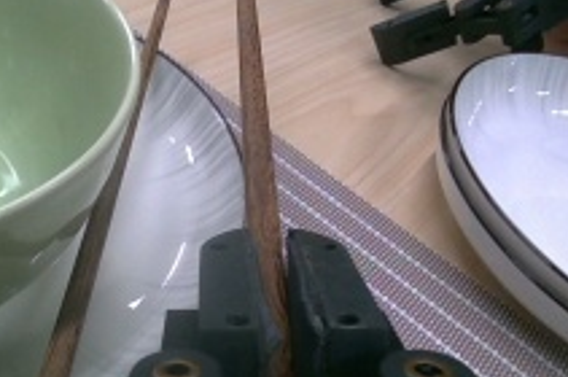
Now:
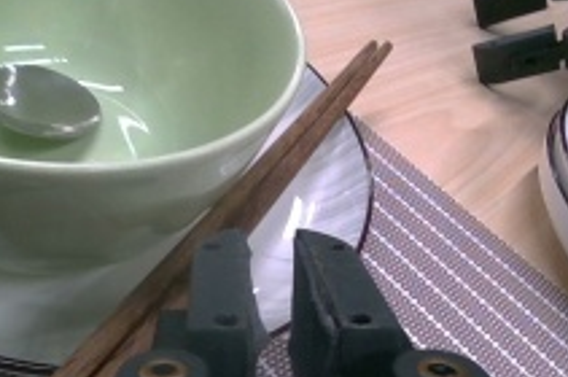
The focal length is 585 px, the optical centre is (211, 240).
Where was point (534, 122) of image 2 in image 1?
[438, 100]
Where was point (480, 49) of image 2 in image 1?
[377, 30]
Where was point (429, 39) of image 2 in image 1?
[331, 22]
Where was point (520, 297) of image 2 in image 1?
[424, 289]
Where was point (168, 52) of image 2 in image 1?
[20, 77]
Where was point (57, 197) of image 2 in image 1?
out of view
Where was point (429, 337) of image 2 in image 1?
hidden
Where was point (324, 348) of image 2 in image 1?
on the gripper
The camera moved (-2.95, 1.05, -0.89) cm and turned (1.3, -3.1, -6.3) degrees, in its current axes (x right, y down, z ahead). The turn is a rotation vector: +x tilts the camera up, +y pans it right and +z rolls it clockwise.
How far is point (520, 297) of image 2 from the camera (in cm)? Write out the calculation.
Same point in image 1: (424, 289)
Lens distortion: small
Corrected for the turn = (424, 289) rotated by (-1.3, 3.1, 6.3) degrees = (454, 329)
Parallax in x = 454 - 520 = -66 px
Pixels from centre = 454 - 211 = 243 px
Depth = (focal length * move right - pixels from centre * move ahead) / parallax = (585 * (-2.95) - 243 * (-0.89)) / (-66) = (-1725.75 - (-216.27)) / (-66) = -1509.48 / (-66) = 22.9 cm
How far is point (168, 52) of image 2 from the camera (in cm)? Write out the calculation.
Same point in image 1: (20, 77)
Lens distortion: small
Corrected for the turn = (20, 77) rotated by (-1.3, 3.1, 6.3) degrees = (73, 76)
Parallax in x = 73 - 168 = -95 px
Pixels from centre = 73 - 211 = -138 px
Depth = (focal length * move right - pixels from centre * move ahead) / parallax = (585 * (-2.95) - (-138) * (-0.89)) / (-95) = (-1725.75 - 122.82) / (-95) = -1848.57 / (-95) = 19.5 cm
